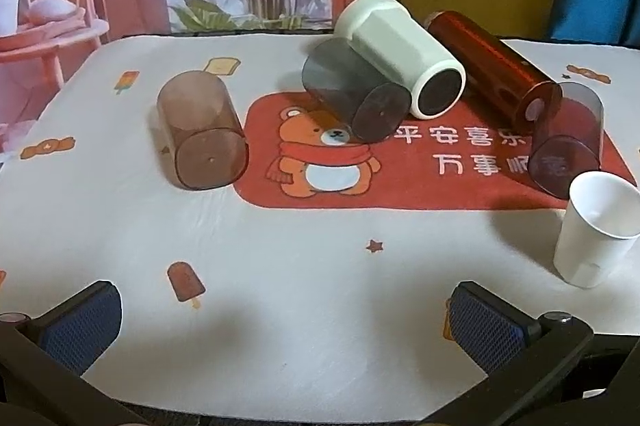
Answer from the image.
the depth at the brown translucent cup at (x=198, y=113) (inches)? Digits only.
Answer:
16.0
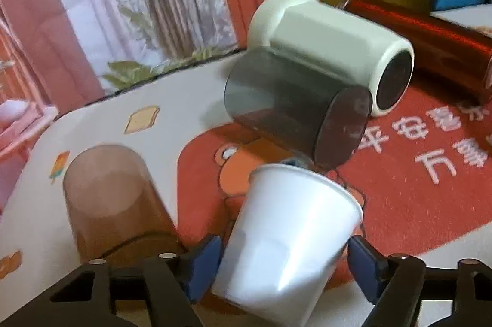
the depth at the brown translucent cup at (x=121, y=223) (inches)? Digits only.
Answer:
5.8
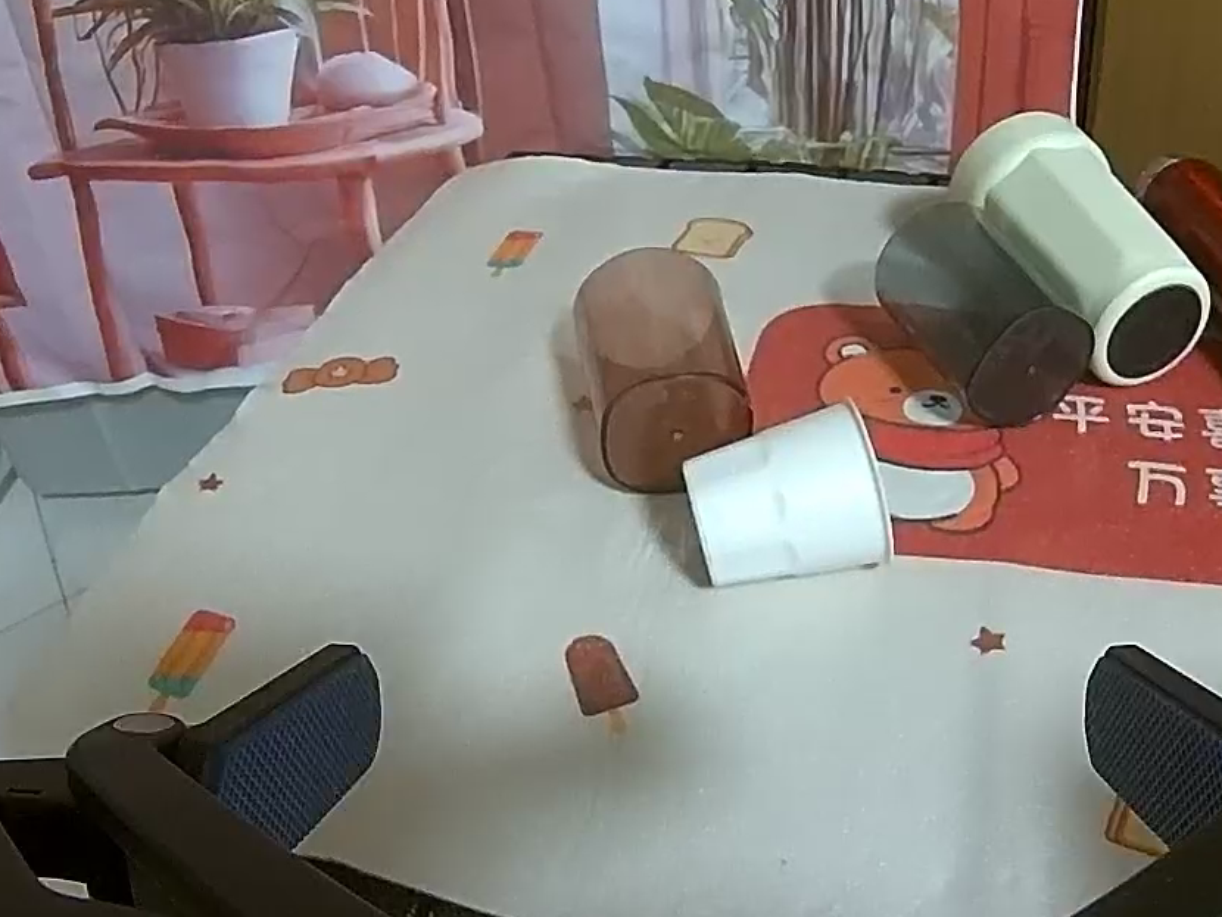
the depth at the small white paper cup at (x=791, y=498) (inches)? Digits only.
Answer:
15.0
